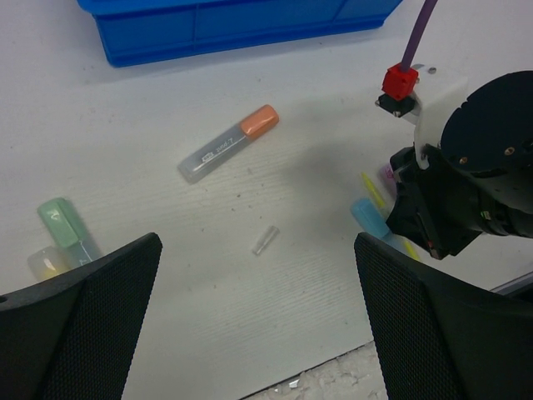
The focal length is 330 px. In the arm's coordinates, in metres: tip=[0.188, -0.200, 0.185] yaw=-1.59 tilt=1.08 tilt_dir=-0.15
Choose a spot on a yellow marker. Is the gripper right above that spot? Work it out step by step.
Yellow marker: at (46, 262)
Where the gripper would land: (218, 266)
Offset right in the picture ≈ -0.146 m
Offset up in the picture ≈ 0.002 m
Picture right, in the arm's axes = (cos(yaw), sin(yaw)) = (cos(-1.59), sin(-1.59)) = (-0.019, -1.000)
Picture up, in the arm's axes = (-sin(yaw), cos(yaw)) = (1.000, -0.019)
Move = offset right · picture right + offset up · picture up = -0.146 · (-0.019, -1.000) + 0.002 · (1.000, -0.019) = (0.005, 0.146) m
New position = tip + move = (0.188, -0.200) + (0.005, 0.146) = (0.193, -0.054) m
Distance to move = √(0.005² + 0.146²) = 0.146 m
Lined up (within 0.02 m)? 0.146 ≥ 0.02, so no
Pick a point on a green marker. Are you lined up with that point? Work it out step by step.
Green marker: at (63, 225)
Where the gripper would land: (218, 266)
Offset right in the picture ≈ -0.135 m
Offset up in the picture ≈ 0.033 m
Picture right, in the arm's axes = (cos(yaw), sin(yaw)) = (cos(-1.59), sin(-1.59)) = (-0.019, -1.000)
Picture up, in the arm's axes = (-sin(yaw), cos(yaw)) = (1.000, -0.019)
Move = offset right · picture right + offset up · picture up = -0.135 · (-0.019, -1.000) + 0.033 · (1.000, -0.019) = (0.036, 0.134) m
New position = tip + move = (0.188, -0.200) + (0.036, 0.134) = (0.224, -0.066) m
Distance to move = √(0.036² + 0.134²) = 0.139 m
Lined up (within 0.02 m)? 0.139 ≥ 0.02, so no
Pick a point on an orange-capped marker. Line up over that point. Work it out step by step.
Orange-capped marker: at (230, 143)
Where the gripper would land: (218, 266)
Offset right in the picture ≈ 0.007 m
Offset up in the picture ≈ 0.121 m
Picture right, in the arm's axes = (cos(yaw), sin(yaw)) = (cos(-1.59), sin(-1.59)) = (-0.019, -1.000)
Picture up, in the arm's axes = (-sin(yaw), cos(yaw)) = (1.000, -0.019)
Move = offset right · picture right + offset up · picture up = 0.007 · (-0.019, -1.000) + 0.121 · (1.000, -0.019) = (0.121, -0.009) m
New position = tip + move = (0.188, -0.200) + (0.121, -0.009) = (0.309, -0.209) m
Distance to move = √(0.121² + (-0.009)²) = 0.121 m
Lined up before the move (within 0.02 m)? 0.121 ≥ 0.02, so no
